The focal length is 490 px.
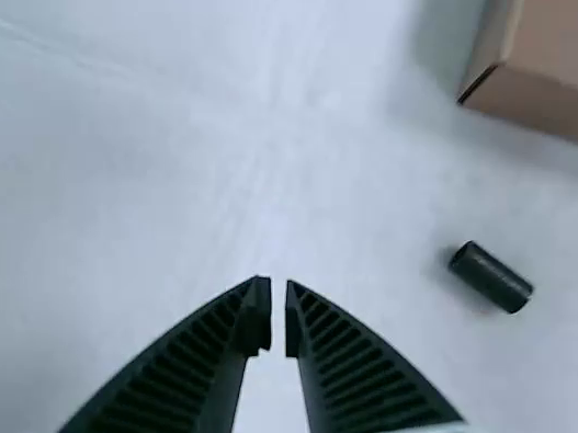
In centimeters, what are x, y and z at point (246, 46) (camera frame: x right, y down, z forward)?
(-2.2, -8.9, 26.0)

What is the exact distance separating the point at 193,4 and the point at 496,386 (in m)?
0.243

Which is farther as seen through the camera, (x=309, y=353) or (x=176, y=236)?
(x=176, y=236)

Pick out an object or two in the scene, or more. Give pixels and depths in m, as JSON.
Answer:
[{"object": "loose sleeve", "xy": [490, 277], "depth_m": 0.220}]

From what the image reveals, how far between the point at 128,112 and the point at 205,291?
0.325ft

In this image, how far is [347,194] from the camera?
244mm

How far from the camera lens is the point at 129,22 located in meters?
0.263

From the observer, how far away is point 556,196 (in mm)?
242

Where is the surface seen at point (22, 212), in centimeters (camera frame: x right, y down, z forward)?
(-13.0, -0.2, 24.4)

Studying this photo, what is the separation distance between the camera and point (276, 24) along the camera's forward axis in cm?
26.3

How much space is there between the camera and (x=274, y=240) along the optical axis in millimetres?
240

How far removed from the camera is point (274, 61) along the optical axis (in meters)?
0.259

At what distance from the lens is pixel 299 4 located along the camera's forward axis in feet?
0.872

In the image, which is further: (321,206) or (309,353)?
(321,206)

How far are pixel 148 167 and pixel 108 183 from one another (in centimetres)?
2.1

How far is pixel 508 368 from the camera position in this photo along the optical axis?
0.227m

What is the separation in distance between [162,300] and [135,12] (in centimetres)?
15.1

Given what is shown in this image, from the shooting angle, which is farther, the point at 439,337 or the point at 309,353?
the point at 439,337
